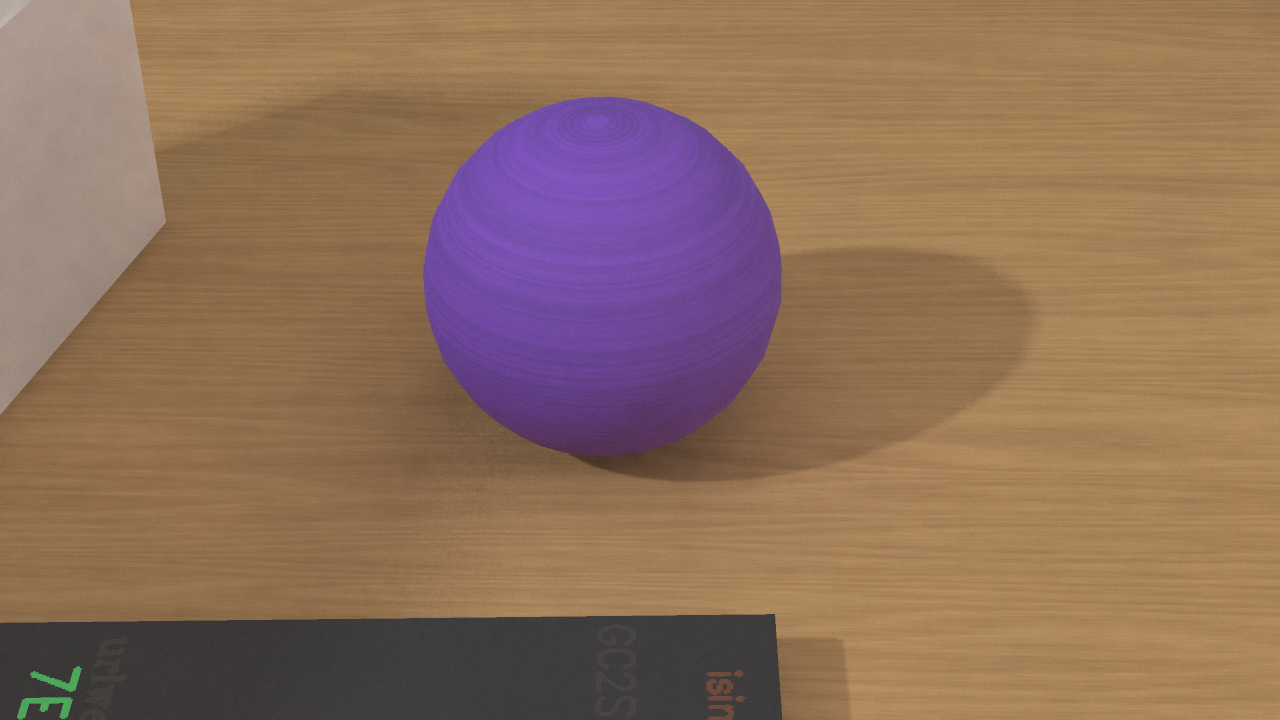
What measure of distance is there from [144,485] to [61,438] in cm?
2.4

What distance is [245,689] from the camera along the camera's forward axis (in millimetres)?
366

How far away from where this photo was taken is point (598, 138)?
398 millimetres

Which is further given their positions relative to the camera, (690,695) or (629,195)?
(629,195)

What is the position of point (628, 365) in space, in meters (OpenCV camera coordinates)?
(-0.002, 0.001, 0.393)

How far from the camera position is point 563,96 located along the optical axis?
0.546 metres

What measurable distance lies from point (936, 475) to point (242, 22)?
9.67 inches

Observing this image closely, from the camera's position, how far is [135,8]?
1.927 ft

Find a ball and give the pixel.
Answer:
[602, 276]

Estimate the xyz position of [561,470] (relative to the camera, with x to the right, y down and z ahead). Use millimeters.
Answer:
(-15, 21, 429)

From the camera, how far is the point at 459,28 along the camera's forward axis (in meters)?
0.575

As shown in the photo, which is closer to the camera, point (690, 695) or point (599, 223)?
point (690, 695)

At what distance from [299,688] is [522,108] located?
211 millimetres

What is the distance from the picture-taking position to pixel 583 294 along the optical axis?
389mm

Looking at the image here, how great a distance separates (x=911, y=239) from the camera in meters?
0.492

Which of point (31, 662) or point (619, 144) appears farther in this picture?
point (619, 144)

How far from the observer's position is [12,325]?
0.444m

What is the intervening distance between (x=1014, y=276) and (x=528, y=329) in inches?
5.20
